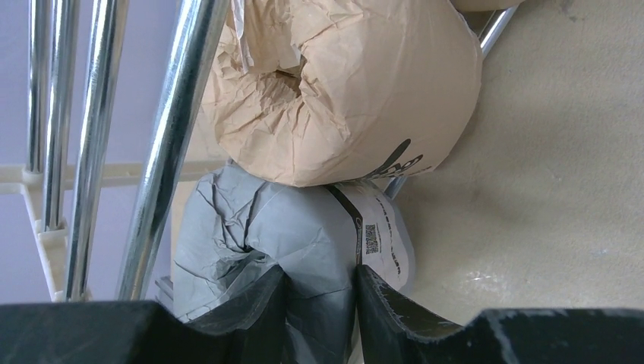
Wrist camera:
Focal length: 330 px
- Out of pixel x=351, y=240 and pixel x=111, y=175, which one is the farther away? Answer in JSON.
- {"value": "pixel x=111, y=175"}
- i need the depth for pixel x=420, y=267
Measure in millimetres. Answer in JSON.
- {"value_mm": 247}
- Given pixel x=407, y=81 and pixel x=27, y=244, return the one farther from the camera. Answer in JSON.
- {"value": "pixel x=27, y=244"}
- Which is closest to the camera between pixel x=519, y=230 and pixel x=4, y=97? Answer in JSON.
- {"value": "pixel x=519, y=230"}
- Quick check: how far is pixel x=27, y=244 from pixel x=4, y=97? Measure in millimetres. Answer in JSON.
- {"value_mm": 184}
